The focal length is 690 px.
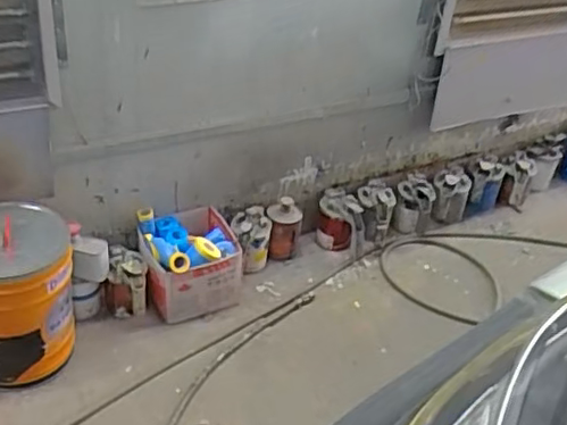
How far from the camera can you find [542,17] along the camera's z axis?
1.972 m

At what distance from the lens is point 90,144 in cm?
152.9

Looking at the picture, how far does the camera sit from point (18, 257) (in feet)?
4.439

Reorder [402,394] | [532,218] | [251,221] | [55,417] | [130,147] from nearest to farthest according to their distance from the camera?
1. [402,394]
2. [55,417]
3. [130,147]
4. [251,221]
5. [532,218]

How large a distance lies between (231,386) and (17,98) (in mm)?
784

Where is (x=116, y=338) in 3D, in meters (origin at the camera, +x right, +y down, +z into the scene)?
(-0.400, 0.301, 1.620)

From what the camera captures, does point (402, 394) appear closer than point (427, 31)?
Yes

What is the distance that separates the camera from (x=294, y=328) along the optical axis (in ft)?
5.676

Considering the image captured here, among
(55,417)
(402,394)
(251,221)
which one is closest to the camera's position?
(402,394)

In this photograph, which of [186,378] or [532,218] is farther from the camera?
[532,218]

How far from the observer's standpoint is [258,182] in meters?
1.843

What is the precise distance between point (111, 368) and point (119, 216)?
382mm

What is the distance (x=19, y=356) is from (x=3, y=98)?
54.9 centimetres

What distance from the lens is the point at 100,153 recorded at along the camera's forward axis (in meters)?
1.560

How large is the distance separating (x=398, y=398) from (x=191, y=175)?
4.236 feet

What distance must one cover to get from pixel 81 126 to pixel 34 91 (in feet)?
0.423

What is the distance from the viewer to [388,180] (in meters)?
2.105

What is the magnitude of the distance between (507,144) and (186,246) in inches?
46.95

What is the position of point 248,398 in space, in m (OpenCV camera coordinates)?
(-0.078, 0.409, 1.509)

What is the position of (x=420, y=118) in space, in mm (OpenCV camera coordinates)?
(386, -264, 1975)

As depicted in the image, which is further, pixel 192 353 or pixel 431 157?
pixel 431 157

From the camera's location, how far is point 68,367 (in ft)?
4.988

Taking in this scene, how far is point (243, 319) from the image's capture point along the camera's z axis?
5.692 ft
